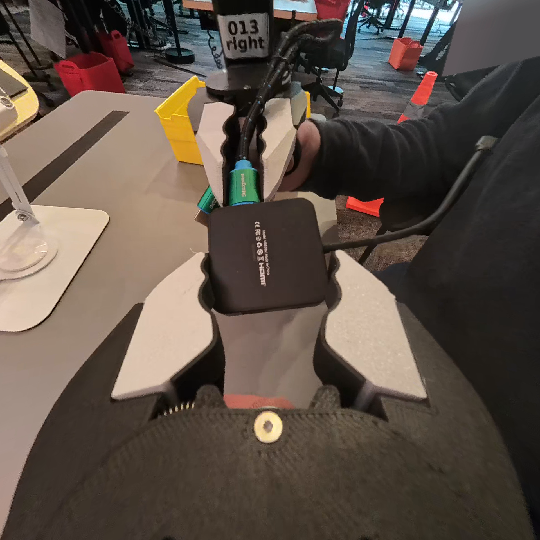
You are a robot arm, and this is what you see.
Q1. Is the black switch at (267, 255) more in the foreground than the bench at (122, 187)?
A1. yes

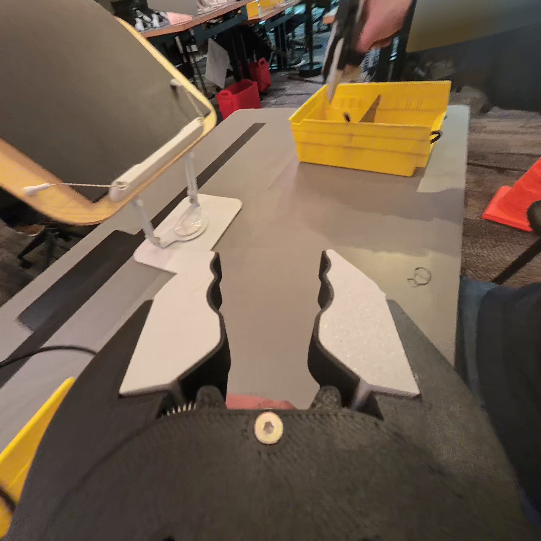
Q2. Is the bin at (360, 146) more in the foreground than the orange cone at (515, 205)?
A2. yes

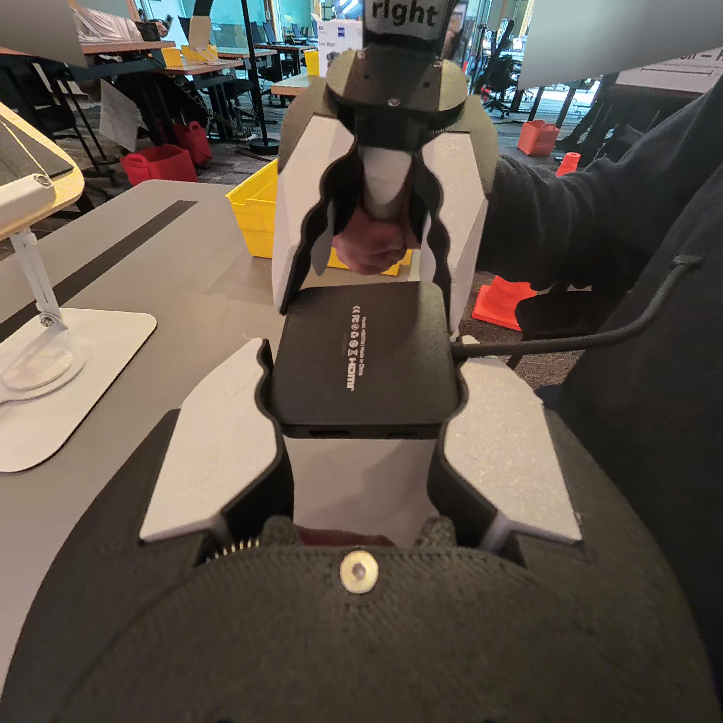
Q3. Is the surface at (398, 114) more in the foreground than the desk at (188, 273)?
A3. yes

